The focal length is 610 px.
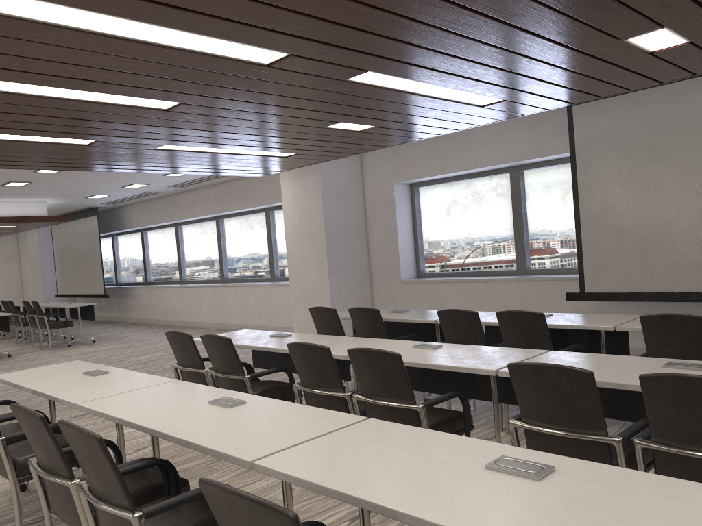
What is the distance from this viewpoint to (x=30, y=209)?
40.6 ft

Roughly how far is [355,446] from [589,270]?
4.84 m

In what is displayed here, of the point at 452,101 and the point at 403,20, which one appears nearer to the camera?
the point at 403,20

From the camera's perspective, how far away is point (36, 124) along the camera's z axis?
410 cm

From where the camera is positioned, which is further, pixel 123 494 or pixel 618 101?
pixel 618 101

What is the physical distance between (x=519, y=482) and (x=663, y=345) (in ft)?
7.82

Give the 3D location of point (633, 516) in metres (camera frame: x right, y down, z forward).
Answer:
(0.67, 0.60, 1.43)

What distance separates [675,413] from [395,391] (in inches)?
53.1

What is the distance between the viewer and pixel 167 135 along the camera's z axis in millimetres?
4826

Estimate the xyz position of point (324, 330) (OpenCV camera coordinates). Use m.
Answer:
(-0.25, 0.64, 5.75)

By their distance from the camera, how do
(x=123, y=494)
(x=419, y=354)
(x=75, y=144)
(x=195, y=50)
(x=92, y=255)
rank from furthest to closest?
1. (x=92, y=255)
2. (x=75, y=144)
3. (x=419, y=354)
4. (x=195, y=50)
5. (x=123, y=494)

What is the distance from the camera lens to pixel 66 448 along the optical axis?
280cm

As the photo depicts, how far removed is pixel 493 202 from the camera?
322 inches

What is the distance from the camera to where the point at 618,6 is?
109 inches

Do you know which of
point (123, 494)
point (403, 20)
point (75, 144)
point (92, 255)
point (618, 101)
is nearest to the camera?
point (123, 494)

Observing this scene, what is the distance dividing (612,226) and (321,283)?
4.15 m

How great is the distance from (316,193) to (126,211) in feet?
26.5

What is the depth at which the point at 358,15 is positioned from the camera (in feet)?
8.61

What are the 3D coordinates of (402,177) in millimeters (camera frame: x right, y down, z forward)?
(742, -1227, 8711)

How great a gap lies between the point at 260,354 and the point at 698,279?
4032 millimetres

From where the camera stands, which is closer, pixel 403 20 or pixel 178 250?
pixel 403 20

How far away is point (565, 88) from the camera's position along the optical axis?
14.1 feet

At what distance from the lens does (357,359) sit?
3250 millimetres
